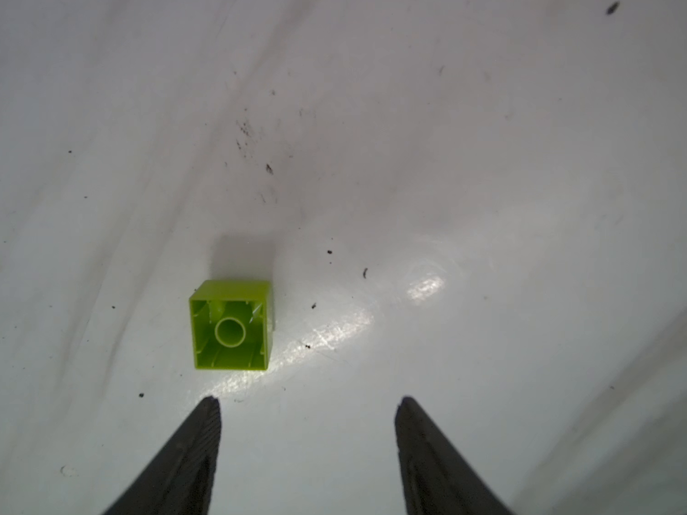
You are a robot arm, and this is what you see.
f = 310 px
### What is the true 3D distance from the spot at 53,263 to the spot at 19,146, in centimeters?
5.1 cm

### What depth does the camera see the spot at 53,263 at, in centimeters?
13.2 cm

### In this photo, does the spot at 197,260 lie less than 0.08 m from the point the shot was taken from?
No

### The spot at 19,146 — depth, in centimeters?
11.8 cm

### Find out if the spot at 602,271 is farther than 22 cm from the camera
No

